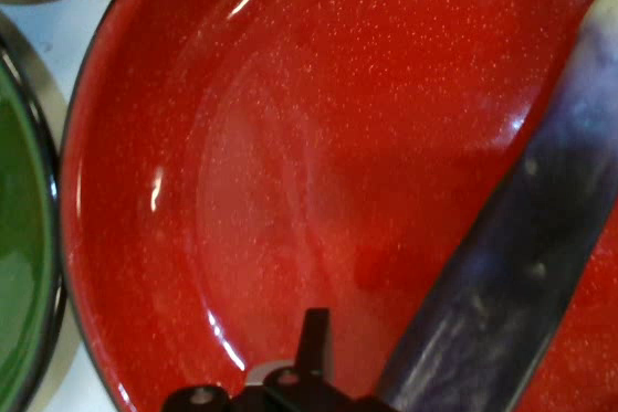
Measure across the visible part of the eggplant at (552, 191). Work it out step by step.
Physical size ≈ 3.2 cm
Edges: (512, 168), (605, 221)
Apparent size = √((605 − 512)² + (221 − 168)²) = 107 px
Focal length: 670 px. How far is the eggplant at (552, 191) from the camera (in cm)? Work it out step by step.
Distance from the camera = focal length × physical size / apparent size = 670 × 3.2 / 107 = 20.0 cm
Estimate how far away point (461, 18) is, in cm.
23.1
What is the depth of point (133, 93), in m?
0.226
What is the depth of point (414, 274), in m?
0.242
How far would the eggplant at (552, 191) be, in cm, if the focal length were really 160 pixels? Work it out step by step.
Distance from the camera = focal length × physical size / apparent size = 160 × 3.2 / 107 = 4.8 cm
